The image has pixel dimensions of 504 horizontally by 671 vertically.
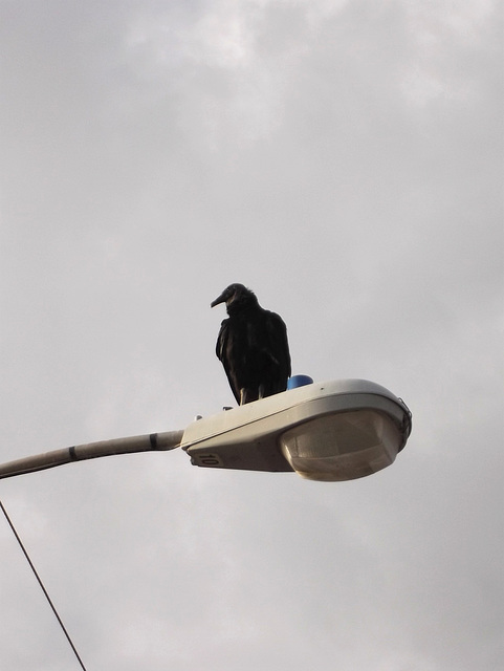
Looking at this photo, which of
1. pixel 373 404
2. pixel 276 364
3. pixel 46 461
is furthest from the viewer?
pixel 276 364

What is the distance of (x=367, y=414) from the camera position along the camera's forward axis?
15.2 feet

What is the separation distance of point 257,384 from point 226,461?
7.98 m

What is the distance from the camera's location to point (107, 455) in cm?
577

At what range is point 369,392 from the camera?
15.0 ft

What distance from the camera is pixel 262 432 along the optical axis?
4.91 meters

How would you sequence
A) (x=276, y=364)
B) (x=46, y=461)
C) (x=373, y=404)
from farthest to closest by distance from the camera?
(x=276, y=364) > (x=46, y=461) > (x=373, y=404)

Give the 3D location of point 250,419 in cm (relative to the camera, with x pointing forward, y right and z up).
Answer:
(502, 0, -26)

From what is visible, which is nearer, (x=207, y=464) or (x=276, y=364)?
(x=207, y=464)

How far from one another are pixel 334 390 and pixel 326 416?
89 millimetres

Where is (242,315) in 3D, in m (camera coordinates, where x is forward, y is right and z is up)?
(13.50, -0.08, 0.17)

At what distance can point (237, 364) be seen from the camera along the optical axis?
13172 mm

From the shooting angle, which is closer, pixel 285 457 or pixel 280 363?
pixel 285 457

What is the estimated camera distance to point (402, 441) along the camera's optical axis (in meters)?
4.96

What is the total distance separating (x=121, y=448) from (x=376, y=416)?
1284mm

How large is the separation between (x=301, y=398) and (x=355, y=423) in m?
0.18

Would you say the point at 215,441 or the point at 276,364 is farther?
the point at 276,364

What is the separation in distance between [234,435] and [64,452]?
3.63 feet

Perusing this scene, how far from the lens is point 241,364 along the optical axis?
43.0 ft

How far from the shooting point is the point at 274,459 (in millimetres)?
5113

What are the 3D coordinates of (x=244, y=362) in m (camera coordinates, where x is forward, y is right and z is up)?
(13.05, -0.06, -0.21)

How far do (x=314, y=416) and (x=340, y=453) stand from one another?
20cm
